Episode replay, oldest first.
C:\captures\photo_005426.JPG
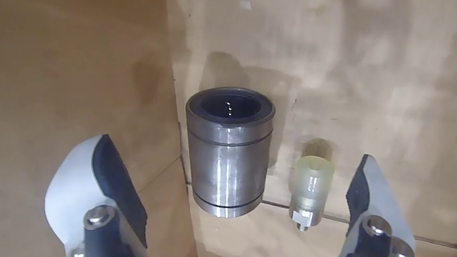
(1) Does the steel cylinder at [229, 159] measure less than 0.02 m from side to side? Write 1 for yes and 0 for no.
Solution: 0
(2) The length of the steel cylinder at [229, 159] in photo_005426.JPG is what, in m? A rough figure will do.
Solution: The overall length of the steel cylinder at [229, 159] in photo_005426.JPG works out to 0.08 m.
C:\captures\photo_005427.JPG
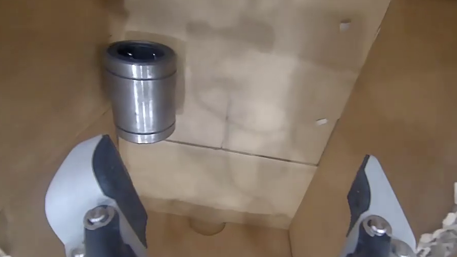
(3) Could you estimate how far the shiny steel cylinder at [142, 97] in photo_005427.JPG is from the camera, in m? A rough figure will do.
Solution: The shiny steel cylinder at [142, 97] in photo_005427.JPG is at a depth of 0.18 m.
